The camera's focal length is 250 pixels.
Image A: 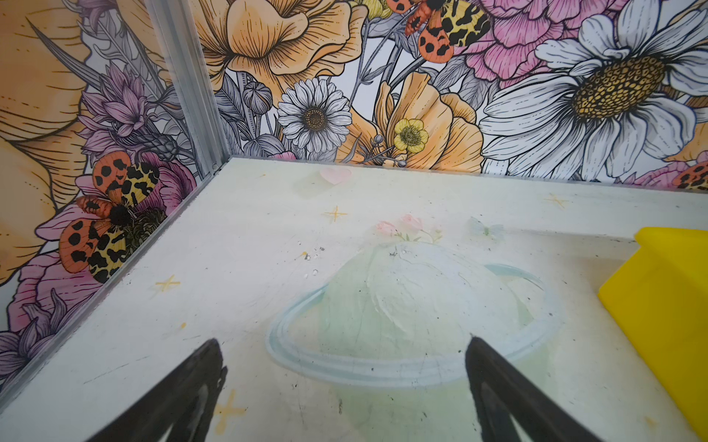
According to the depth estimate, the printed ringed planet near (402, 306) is 23.7 centimeters from the camera.
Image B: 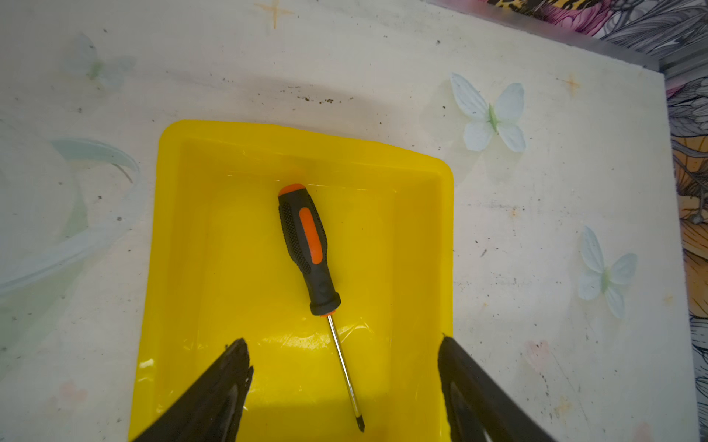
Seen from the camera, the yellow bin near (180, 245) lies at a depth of 13.8 centimeters.
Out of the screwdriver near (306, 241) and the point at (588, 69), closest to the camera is the screwdriver near (306, 241).
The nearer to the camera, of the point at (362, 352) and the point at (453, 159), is the point at (362, 352).
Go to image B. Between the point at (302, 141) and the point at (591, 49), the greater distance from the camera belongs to the point at (591, 49).
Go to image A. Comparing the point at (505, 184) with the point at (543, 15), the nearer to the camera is the point at (543, 15).
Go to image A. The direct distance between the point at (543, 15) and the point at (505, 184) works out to 21.3 centimeters.
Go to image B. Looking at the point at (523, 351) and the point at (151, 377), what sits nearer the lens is the point at (151, 377).
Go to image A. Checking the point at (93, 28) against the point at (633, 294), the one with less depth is the point at (633, 294).
